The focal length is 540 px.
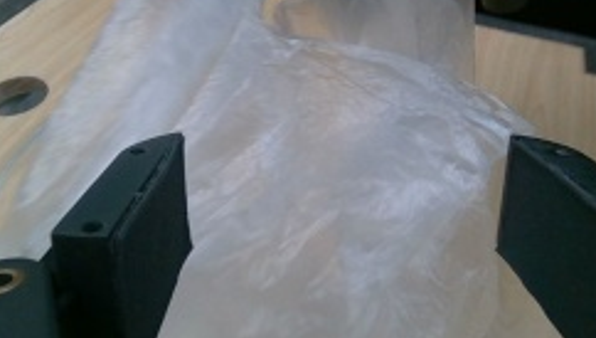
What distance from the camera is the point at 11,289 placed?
64 mm

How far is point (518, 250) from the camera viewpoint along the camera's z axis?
100 millimetres

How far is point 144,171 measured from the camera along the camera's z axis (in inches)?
3.43

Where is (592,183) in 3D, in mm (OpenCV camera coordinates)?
(45, 2, 81)

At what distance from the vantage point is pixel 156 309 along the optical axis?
3.40 inches

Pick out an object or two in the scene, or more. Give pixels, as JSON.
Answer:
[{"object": "bag", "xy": [328, 151]}]

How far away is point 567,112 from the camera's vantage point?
0.424 meters

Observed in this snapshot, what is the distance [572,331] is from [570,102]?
1.311 feet

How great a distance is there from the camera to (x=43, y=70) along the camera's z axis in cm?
44.5

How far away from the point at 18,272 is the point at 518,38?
1.669ft

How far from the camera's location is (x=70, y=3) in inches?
20.33

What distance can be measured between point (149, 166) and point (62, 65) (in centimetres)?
41.1

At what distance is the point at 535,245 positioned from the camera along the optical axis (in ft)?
0.306

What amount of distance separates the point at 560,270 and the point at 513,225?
0.69 inches

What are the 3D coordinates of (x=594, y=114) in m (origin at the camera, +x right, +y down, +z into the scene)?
(0.237, -0.044, 0.423)

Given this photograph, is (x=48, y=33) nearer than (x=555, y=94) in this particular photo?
No
